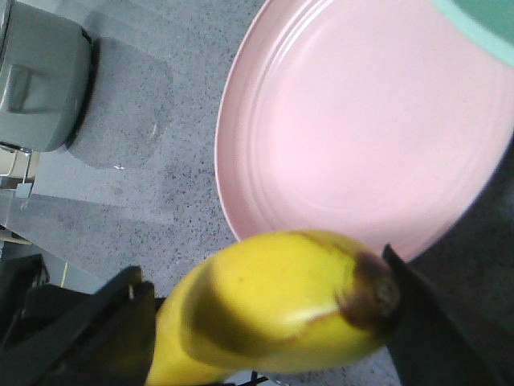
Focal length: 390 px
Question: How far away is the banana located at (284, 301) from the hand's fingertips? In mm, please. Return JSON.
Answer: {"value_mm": 30}

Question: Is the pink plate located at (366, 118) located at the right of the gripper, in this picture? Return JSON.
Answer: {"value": true}

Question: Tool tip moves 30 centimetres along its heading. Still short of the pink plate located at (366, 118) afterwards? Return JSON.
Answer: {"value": false}

